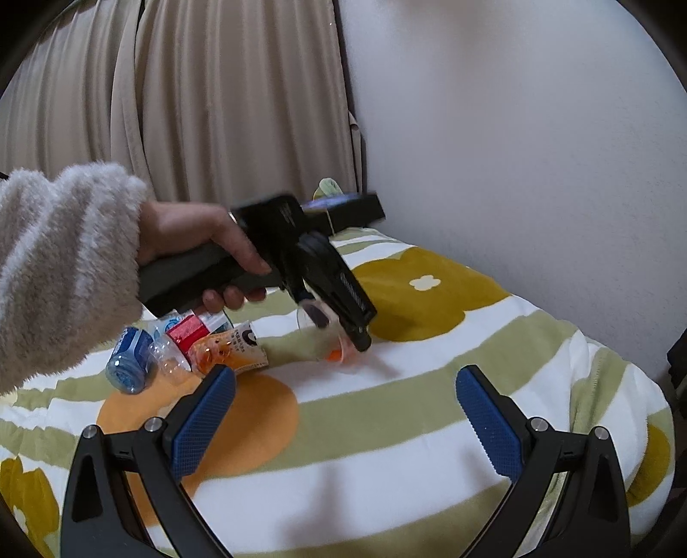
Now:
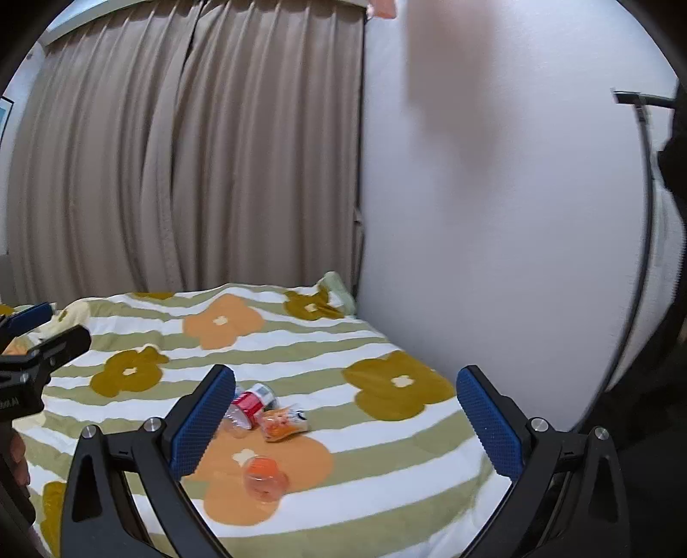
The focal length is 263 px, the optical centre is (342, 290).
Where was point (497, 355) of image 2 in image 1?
[549, 253]
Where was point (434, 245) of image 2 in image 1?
[446, 126]
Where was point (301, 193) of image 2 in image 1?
[285, 107]
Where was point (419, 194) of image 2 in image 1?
[417, 76]
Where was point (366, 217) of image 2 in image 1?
[363, 123]
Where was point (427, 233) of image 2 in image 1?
[435, 115]
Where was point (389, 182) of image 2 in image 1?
[382, 75]
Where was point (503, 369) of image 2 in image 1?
[559, 272]
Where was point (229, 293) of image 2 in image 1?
hidden
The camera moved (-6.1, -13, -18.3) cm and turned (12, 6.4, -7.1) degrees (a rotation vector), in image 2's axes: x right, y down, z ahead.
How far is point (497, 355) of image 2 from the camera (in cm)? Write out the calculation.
Match in image 1: (549, 253)
Lens distortion: too large to triangulate
Depth by eye ≈ 69.1 cm
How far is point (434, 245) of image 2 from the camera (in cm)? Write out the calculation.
Match in image 1: (446, 126)
Lens distortion: too large to triangulate
Depth by eye ≈ 88.3 cm
